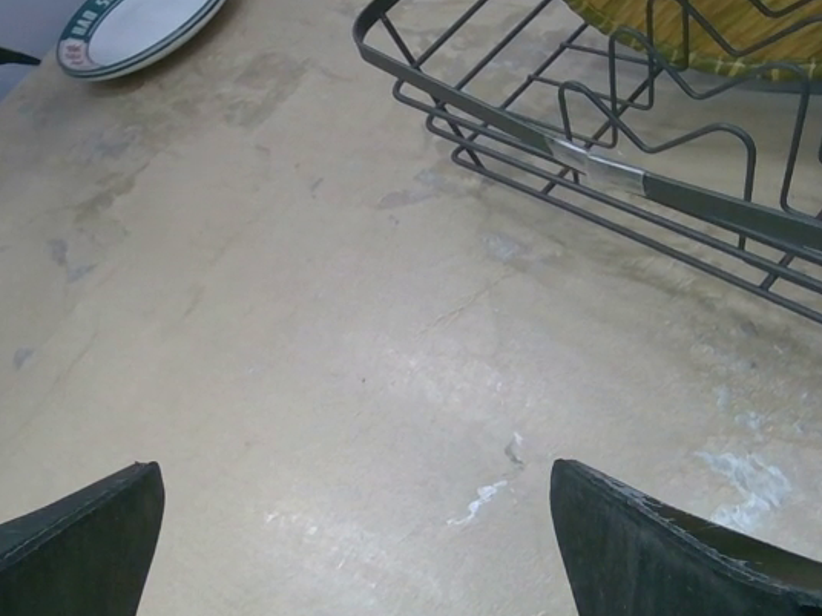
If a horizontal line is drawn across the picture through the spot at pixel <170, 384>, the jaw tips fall below it.
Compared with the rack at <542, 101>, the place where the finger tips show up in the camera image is lower.
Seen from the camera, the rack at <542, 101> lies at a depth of 15.7 in.
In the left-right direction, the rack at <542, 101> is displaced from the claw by 4.5 in to the right.
